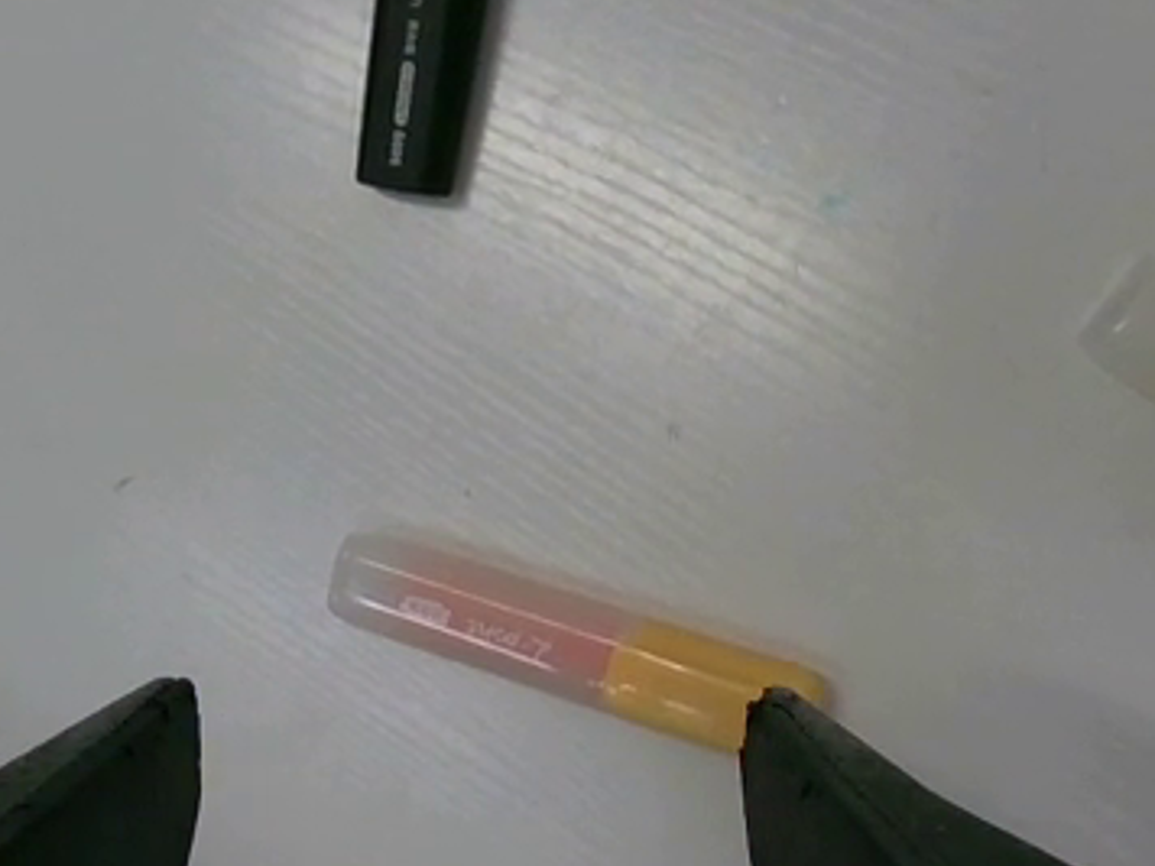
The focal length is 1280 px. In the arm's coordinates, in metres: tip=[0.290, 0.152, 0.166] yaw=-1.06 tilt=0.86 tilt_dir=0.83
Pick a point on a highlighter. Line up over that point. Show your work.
Highlighter: pixel (468, 608)
Going straight down, the gripper lands at: (719, 589)
Error right in the picture: about -0.058 m
Error up in the picture: about -0.005 m
Picture right, in the arm's axes = (cos(yaw), sin(yaw)) = (cos(-1.06), sin(-1.06)) = (0.489, -0.872)
Picture up, in the arm's axes = (-sin(yaw), cos(yaw)) = (0.872, 0.489)
Move = error right * picture right + error up * picture up = -0.058 * (0.489, -0.872) + (-0.005) * (0.872, 0.489) = (-0.033, 0.048) m
Target = tip + move = (0.290, 0.152) + (-0.033, 0.048) = (0.257, 0.200) m
Length of the move = sqrt((-0.033)^2 + 0.048^2) = 0.058 m
Lined up already (within 0.02 m)? 0.058 >= 0.02, so no
